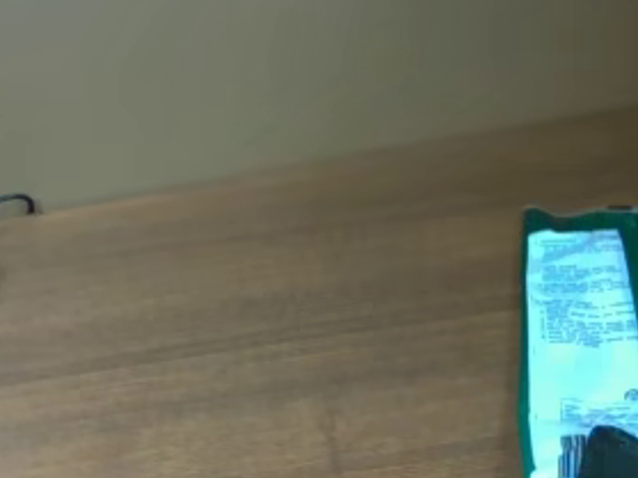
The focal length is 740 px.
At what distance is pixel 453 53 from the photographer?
63.6cm

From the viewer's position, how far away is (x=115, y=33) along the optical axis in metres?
0.563

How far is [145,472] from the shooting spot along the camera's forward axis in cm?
35.2

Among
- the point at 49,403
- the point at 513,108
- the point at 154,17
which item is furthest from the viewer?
the point at 513,108

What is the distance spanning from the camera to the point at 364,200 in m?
0.581

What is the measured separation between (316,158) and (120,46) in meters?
0.195

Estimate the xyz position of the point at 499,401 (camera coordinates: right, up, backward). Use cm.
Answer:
(8.5, -7.7, -37.7)

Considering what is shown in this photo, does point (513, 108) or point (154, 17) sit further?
point (513, 108)

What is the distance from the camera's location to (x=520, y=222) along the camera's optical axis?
0.528 metres

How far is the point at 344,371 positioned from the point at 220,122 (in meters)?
0.287

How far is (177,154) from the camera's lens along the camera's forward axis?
2.042 feet

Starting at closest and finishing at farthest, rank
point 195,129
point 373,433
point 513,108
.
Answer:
point 373,433
point 195,129
point 513,108

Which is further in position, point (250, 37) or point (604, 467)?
point (250, 37)

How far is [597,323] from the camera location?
40.4 cm

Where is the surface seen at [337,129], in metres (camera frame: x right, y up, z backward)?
(0.014, 0.095, -0.645)

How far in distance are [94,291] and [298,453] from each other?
0.210 meters

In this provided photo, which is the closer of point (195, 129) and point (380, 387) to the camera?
point (380, 387)

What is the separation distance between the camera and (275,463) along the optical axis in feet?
1.153

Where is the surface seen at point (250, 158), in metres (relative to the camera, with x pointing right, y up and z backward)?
(-0.061, 0.070, -0.640)

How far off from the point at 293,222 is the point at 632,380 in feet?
0.867

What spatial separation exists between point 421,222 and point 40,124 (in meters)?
0.314

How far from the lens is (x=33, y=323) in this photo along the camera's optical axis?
469 mm

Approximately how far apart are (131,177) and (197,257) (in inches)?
5.48
